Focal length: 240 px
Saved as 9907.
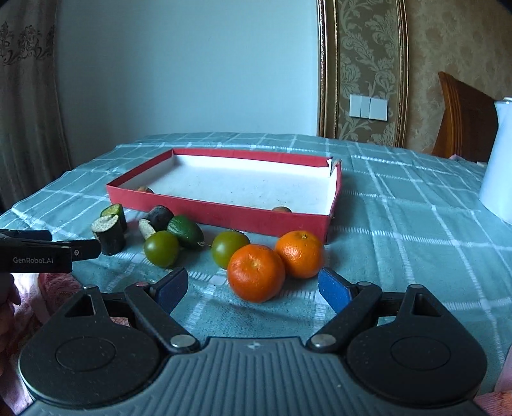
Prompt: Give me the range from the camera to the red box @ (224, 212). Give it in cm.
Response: 25.4

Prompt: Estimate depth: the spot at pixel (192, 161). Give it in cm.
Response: 44.4

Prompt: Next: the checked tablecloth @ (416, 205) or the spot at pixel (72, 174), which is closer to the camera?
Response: checked tablecloth @ (416, 205)

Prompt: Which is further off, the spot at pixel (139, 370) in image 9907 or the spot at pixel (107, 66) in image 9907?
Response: spot at pixel (107, 66) in image 9907

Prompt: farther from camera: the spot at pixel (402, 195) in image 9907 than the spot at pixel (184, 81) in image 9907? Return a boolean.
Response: False

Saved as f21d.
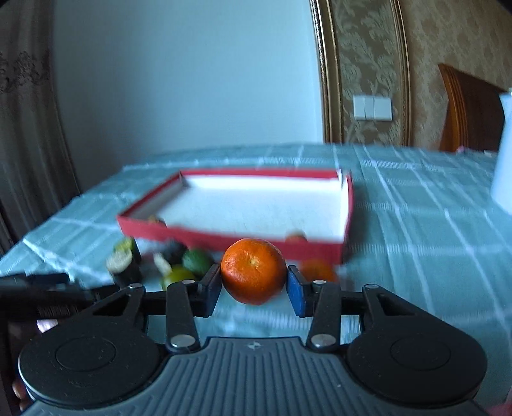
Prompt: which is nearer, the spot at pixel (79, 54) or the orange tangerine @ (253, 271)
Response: orange tangerine @ (253, 271)

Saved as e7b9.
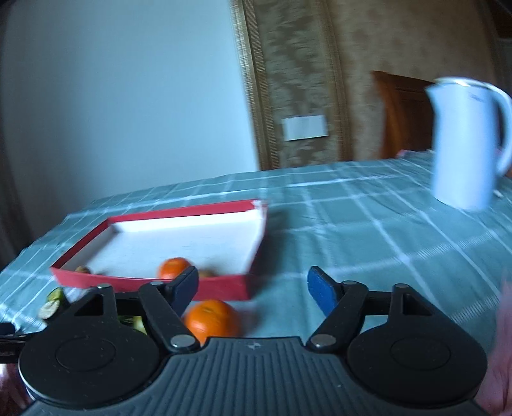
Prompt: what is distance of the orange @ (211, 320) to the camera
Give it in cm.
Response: 16.8

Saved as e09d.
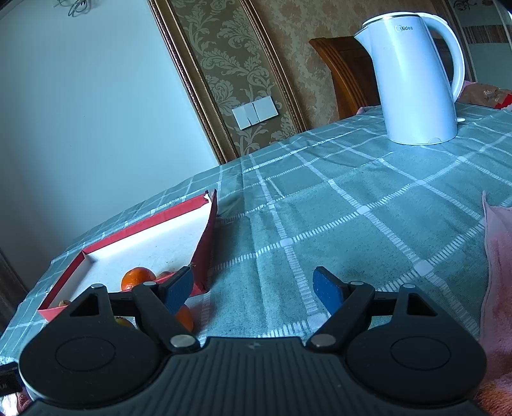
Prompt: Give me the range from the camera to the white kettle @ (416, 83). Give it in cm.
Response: 26.7

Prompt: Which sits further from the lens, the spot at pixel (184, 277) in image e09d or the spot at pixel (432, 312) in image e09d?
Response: spot at pixel (184, 277) in image e09d

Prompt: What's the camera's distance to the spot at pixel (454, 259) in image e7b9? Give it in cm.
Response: 20.5

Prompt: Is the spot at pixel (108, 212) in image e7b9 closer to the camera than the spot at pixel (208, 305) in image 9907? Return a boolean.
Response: False

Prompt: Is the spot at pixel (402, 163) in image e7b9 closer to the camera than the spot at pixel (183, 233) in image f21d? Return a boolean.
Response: False

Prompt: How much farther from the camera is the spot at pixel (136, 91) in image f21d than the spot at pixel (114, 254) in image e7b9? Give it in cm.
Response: 48.8

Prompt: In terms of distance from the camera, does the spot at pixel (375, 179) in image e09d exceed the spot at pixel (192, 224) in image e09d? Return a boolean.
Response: False

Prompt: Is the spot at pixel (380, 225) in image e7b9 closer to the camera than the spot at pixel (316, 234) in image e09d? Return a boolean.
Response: False

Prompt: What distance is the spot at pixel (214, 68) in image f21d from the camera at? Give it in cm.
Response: 80.0

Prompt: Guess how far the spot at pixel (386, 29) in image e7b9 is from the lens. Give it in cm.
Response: 82.6

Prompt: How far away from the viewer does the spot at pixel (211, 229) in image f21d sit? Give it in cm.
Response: 32.0

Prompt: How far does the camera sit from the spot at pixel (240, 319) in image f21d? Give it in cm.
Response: 19.1

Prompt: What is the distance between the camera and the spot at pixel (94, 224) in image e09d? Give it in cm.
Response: 85.5

